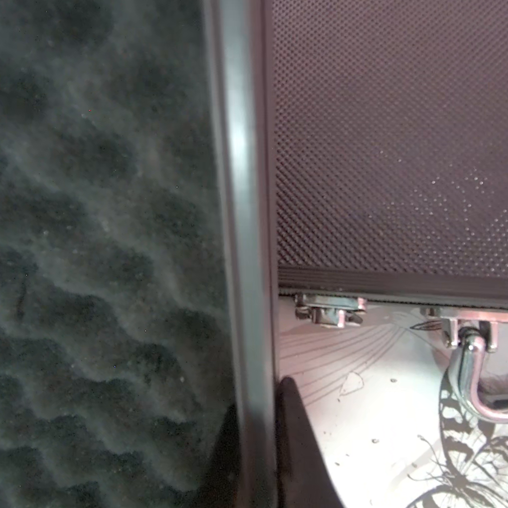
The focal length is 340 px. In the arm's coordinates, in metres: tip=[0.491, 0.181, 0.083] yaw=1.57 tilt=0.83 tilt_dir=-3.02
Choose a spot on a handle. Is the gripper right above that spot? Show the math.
Handle: pixel (502, 407)
Going straight down, the gripper lands at: (265, 399)
Error right in the picture: about 0.091 m
Error up in the picture: about -0.008 m
Picture right, in the arm's axes = (cos(yaw), sin(yaw)) = (cos(1.57), sin(1.57)) = (0.001, 1.000)
Picture up, in the arm's axes = (-sin(yaw), cos(yaw)) = (-1.000, 0.001)
Move = error right * picture right + error up * picture up = 0.091 * (0.001, 1.000) + (-0.008) * (-1.000, 0.001) = (0.008, 0.091) m
New position = tip + move = (0.491, 0.181) + (0.008, 0.091) = (0.499, 0.272) m
Distance to move = sqrt(0.008^2 + 0.091^2) = 0.091 m
Lined up (within 0.02 m)? 0.091 >= 0.02, so no
